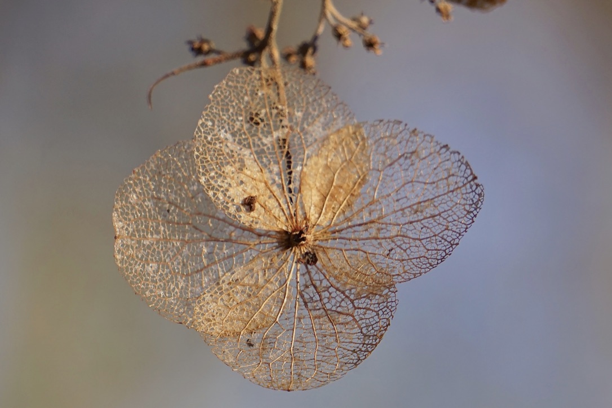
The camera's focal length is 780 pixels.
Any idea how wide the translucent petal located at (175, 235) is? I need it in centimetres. I'd estimate 1.6 cm.
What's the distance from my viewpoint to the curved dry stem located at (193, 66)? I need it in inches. The camera is 3.1 in from the curved dry stem located at (193, 66).
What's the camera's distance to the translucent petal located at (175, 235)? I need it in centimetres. That's 7.1 cm.
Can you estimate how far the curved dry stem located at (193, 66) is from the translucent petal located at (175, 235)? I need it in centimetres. Somewhere around 1.8 cm.
